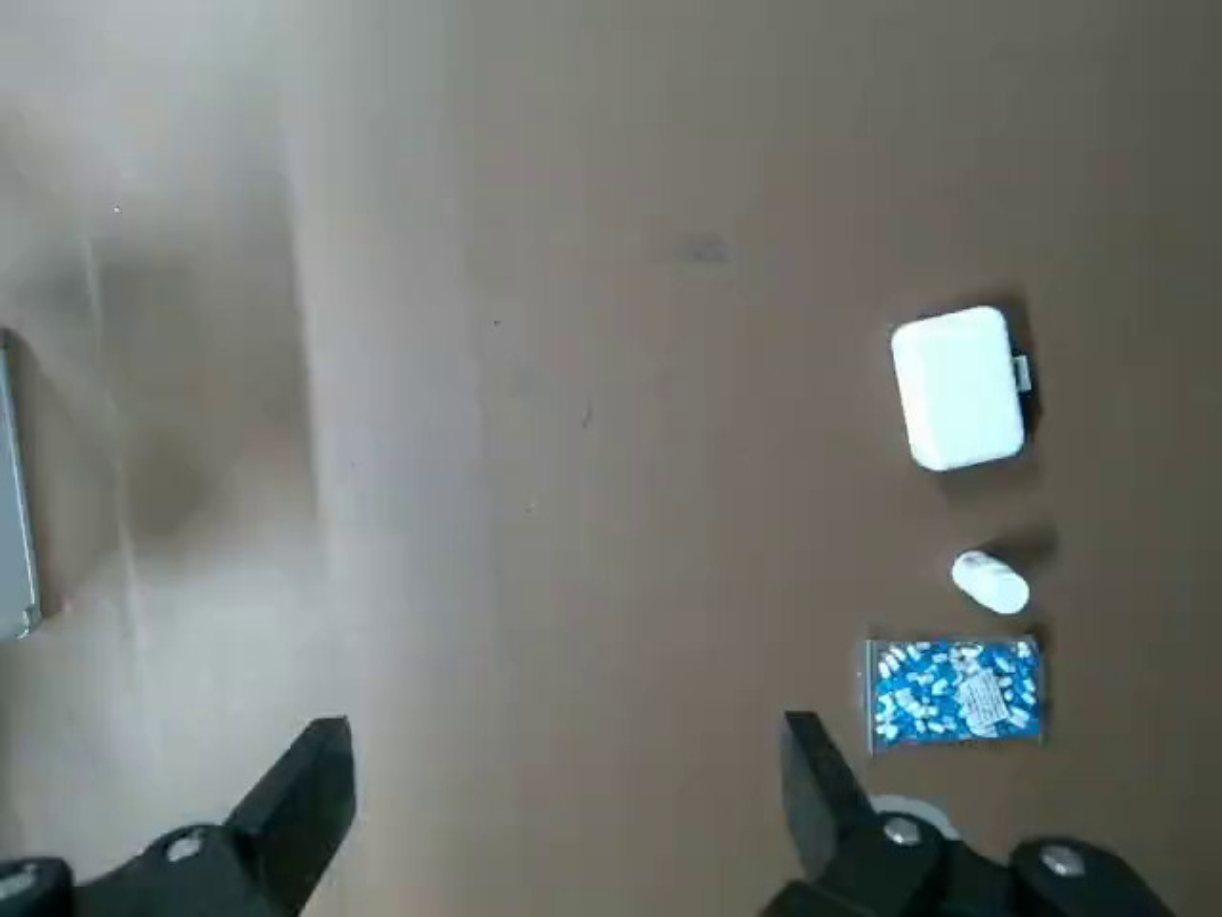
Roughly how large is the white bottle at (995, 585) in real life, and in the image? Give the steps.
True size ~ 5.9 cm
Endpoints: (957, 560), (1024, 605)
Apparent size = sqrt((1024 - 957)**2 + (605 - 560)**2) = 81 px
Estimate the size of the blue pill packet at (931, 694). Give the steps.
True size ~ 13.5 cm
Endpoints: (867, 696), (1043, 691)
Apparent size = sqrt((1043 - 867)**2 + (696 - 691)**2) = 176 px
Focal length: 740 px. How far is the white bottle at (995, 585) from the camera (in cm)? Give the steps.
Distance = focal length * true size / apparent size = 740 * 5.9 / 81 = 53.9 cm
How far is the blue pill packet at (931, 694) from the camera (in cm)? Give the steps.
Distance = focal length * true size / apparent size = 740 * 13.5 / 176 = 56.8 cm
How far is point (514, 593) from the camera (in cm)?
58.2
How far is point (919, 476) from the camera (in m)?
0.559
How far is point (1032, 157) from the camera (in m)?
0.527
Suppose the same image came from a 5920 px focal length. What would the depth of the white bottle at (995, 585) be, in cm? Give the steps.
Distance = focal length * true size / apparent size = 5920 * 5.9 / 81 = 431.2 cm
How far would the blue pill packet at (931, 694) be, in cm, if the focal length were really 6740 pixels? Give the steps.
Distance = focal length * true size / apparent size = 6740 * 13.5 / 176 = 517.0 cm
